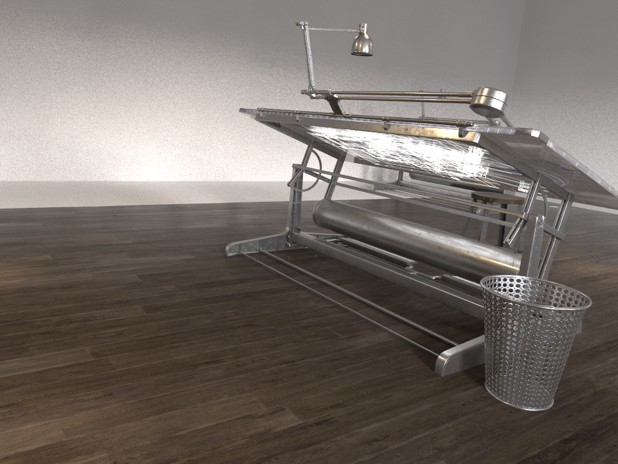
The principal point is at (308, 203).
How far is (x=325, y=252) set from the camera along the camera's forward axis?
10.7ft

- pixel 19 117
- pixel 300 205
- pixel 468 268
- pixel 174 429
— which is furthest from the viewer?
pixel 19 117

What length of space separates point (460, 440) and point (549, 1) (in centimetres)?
975

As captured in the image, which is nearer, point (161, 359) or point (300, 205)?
point (161, 359)

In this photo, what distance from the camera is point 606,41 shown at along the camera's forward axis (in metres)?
8.69

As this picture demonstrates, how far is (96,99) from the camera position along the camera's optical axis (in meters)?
5.85

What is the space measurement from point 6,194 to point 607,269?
493cm

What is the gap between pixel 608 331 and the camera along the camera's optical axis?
2.56 metres

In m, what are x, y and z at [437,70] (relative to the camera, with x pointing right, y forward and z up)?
(2.12, 8.83, 2.21)

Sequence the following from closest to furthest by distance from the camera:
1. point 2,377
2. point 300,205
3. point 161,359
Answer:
point 2,377
point 161,359
point 300,205

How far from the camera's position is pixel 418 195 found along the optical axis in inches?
281

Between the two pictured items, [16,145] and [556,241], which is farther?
[16,145]

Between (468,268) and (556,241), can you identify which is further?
(468,268)

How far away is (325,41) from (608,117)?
487cm

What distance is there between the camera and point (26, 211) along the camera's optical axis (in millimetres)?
4098

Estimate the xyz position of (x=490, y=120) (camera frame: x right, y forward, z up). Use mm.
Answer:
(640, 1879, 293)

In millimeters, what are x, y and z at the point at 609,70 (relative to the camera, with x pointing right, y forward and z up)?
(4865, 8660, 2154)

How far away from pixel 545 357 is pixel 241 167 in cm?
566

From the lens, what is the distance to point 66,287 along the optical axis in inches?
99.8

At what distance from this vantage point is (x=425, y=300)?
110 inches

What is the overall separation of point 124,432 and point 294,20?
6.44 m

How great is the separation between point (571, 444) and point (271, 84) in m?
6.09

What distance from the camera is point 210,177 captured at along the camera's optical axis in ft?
22.3
